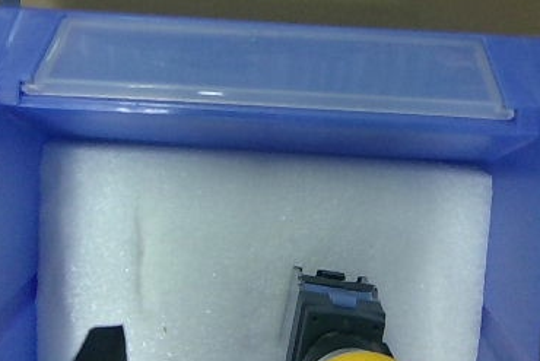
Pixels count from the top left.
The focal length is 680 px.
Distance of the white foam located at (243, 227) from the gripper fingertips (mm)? roughly 101 mm
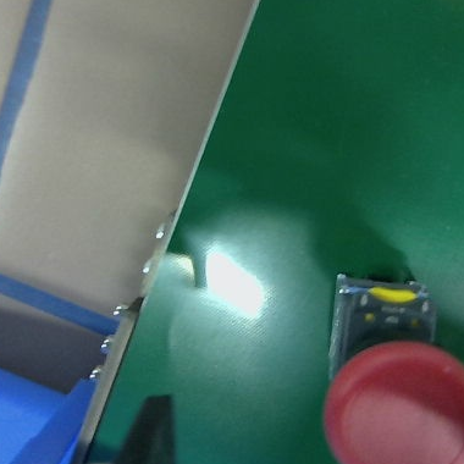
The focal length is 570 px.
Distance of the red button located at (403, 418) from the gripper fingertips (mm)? roughly 23 mm
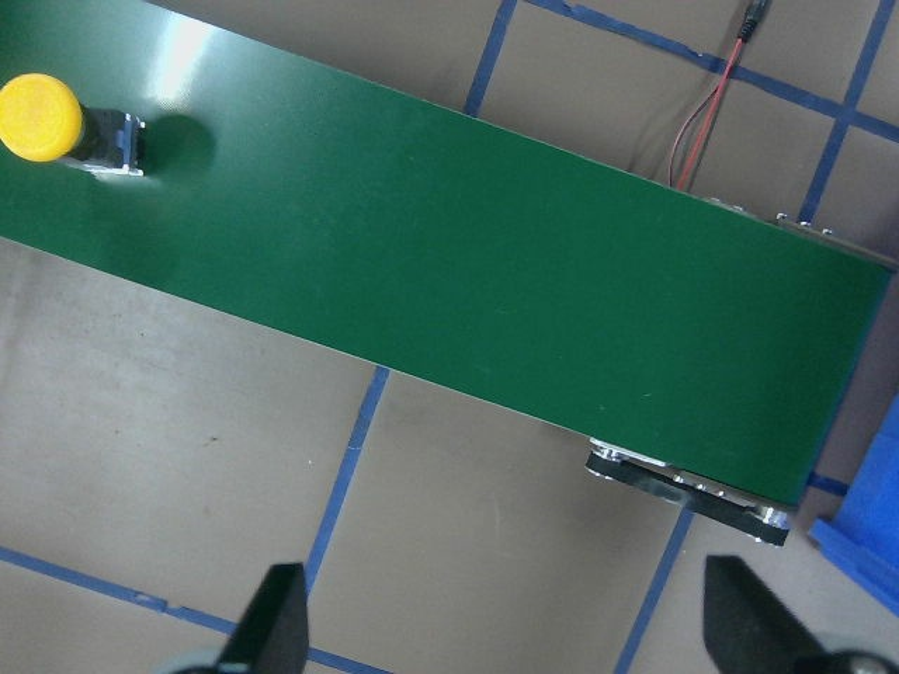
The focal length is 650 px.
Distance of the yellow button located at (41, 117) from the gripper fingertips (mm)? roughly 290 mm
